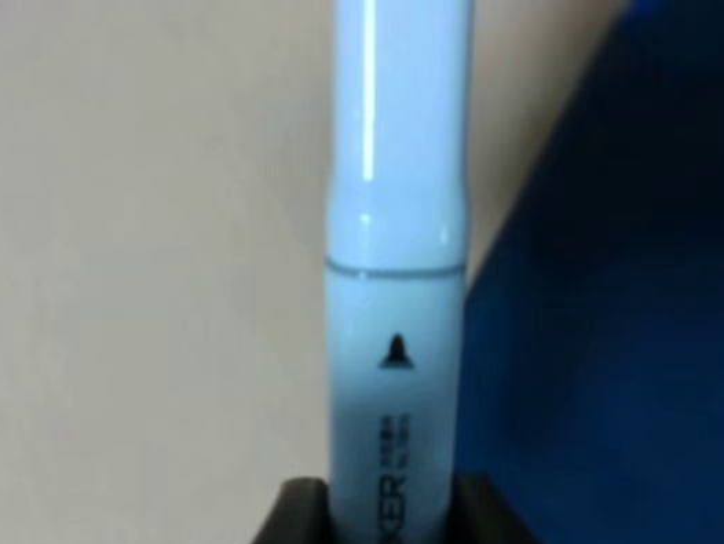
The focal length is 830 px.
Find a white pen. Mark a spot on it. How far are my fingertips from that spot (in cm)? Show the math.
Where the fingertips would meet: pixel (374, 539), depth ≈ 12.4 cm
White pen: pixel (397, 192), depth ≈ 8.6 cm
Ahead = object depth - fingertip depth = 8.6 - 12.4 = -3.8 cm
Right of the fingertips ≈ 0.1 cm
Down from the fingertips ≈ -4.5 cm
Straight-line distance = sqrt(ahead^2 + right^2 + down^2) = sqrt((-3.8)^2 + 0.1^2 + (-4.5)^2) = 5.9 cm
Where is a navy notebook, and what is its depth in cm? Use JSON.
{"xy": [624, 391], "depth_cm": 23.4}
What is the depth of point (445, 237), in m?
0.09
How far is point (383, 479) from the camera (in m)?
0.10
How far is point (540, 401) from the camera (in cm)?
23.5
